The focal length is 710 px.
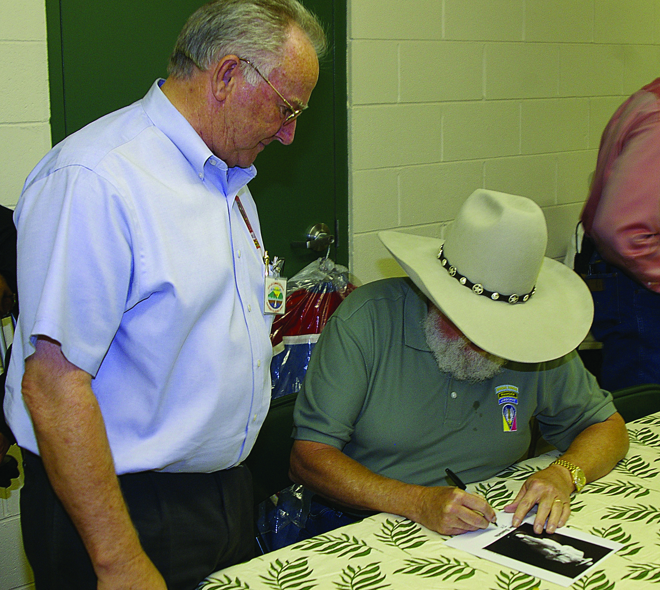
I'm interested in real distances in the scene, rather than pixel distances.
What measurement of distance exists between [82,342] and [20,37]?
52.3 inches

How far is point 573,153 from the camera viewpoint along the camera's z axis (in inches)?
136

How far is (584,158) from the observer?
3.50m

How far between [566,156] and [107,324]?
2.84 meters

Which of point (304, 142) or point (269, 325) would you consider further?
point (304, 142)

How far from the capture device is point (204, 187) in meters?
1.29

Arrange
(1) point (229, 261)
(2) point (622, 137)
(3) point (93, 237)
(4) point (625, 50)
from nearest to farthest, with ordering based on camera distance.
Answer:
(3) point (93, 237) → (1) point (229, 261) → (2) point (622, 137) → (4) point (625, 50)

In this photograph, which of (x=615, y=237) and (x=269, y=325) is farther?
(x=615, y=237)

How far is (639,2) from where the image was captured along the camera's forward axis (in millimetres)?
3562

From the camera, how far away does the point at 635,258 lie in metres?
2.38

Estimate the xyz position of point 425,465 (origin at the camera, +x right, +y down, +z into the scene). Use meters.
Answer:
(0.23, 0.41, 1.70)

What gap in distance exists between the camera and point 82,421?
1070 millimetres

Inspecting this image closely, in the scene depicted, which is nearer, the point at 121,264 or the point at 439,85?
the point at 121,264

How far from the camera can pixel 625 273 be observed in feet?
8.20

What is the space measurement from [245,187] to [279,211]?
980 millimetres

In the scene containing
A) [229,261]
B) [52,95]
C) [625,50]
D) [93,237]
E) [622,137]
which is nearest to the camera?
[93,237]

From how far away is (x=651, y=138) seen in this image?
7.82 feet

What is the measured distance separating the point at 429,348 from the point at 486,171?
1.59 metres

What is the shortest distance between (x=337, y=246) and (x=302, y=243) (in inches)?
6.2

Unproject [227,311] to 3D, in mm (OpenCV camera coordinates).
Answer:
(-180, 28, 1259)

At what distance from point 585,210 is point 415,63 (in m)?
0.87

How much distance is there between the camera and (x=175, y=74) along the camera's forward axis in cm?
130

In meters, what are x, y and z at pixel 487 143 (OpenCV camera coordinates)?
(0.68, -0.66, 3.10)
